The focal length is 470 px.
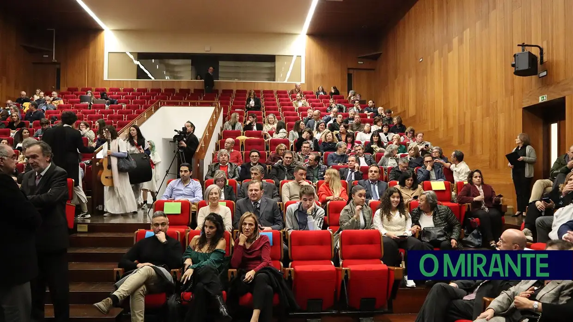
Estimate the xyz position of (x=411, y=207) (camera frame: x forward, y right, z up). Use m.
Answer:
(4.49, 1.19, -0.44)

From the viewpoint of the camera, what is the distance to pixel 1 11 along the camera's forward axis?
12031 millimetres

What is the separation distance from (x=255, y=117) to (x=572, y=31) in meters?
4.96

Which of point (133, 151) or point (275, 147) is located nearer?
point (133, 151)

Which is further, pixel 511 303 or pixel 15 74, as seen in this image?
pixel 15 74

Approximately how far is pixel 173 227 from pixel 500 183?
473 cm

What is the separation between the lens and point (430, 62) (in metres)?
9.75

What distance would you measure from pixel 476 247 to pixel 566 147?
220cm

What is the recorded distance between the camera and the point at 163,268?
10.9ft

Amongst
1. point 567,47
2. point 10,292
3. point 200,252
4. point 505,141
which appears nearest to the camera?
point 10,292

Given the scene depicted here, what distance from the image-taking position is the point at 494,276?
108 cm

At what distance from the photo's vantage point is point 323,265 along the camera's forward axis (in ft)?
11.6

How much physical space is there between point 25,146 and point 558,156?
612 centimetres

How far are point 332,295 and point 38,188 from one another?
2.11 m

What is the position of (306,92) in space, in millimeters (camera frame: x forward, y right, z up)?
(12953, 537, 1864)

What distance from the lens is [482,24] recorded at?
7.58 metres

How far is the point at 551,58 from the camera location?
5.90m

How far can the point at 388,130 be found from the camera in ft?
29.6

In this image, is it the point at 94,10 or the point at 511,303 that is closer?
the point at 511,303

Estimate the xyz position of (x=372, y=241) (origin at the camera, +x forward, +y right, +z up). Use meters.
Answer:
(3.78, 0.68, -0.64)

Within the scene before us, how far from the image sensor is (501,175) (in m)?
6.73

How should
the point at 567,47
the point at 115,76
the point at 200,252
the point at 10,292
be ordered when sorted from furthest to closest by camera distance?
the point at 115,76 > the point at 567,47 > the point at 200,252 > the point at 10,292

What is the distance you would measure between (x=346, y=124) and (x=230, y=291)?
5132 mm
